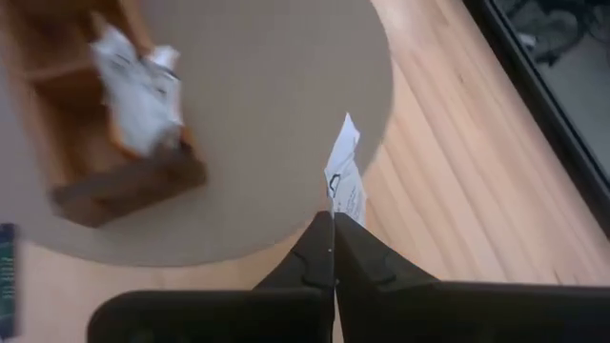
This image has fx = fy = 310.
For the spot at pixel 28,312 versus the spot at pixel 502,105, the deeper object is the spot at pixel 502,105.
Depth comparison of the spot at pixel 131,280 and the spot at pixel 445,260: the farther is the spot at pixel 445,260.
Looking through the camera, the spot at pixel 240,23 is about 27.9 cm away.
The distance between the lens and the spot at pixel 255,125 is 25.3 cm.
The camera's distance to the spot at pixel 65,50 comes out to 22.5 cm.
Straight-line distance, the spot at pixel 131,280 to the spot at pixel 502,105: 37.8 cm.
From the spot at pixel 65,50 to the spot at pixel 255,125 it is 14.7 cm.
